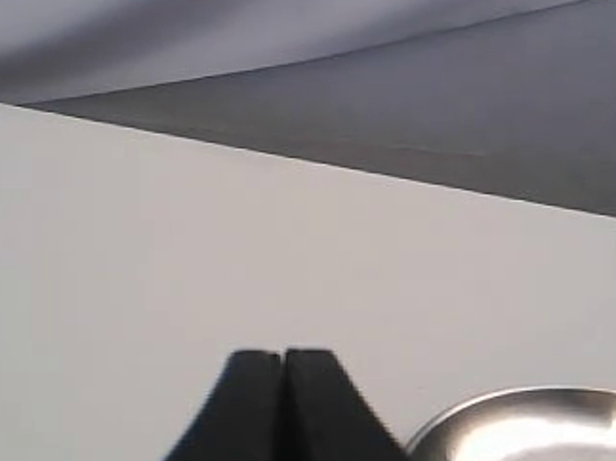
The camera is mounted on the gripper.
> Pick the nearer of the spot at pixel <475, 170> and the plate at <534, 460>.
The closer one is the plate at <534, 460>.
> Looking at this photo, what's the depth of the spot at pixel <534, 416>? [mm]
430 mm, roughly.
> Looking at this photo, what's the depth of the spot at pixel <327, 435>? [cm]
Looks like 9.4 cm.
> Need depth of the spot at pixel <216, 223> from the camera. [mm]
I'd estimate 568 mm.
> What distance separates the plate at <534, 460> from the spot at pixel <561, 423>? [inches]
Roughly 1.1 in.
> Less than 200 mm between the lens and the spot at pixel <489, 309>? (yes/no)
no
